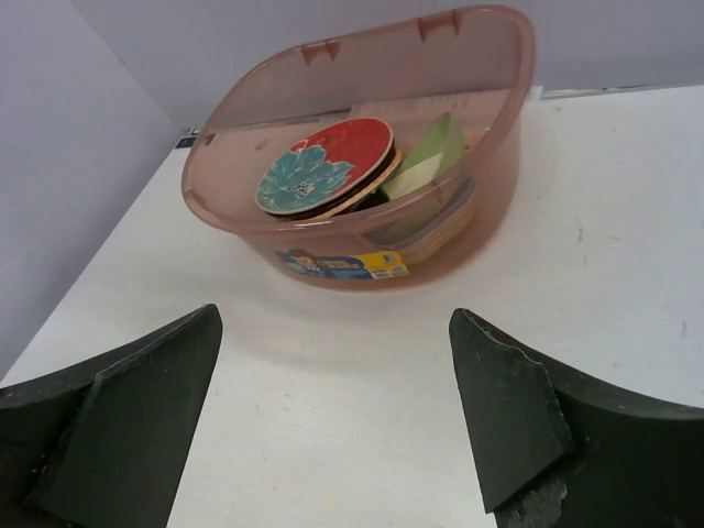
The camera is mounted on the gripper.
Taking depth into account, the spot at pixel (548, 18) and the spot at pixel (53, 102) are 0.83 m apart.
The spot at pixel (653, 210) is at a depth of 0.43 m.
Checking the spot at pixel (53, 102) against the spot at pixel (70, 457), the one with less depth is the spot at pixel (70, 457).
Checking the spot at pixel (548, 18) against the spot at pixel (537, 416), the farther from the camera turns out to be the spot at pixel (548, 18).
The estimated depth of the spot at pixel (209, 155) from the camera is 0.57 m.
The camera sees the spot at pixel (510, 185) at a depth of 0.52 m.
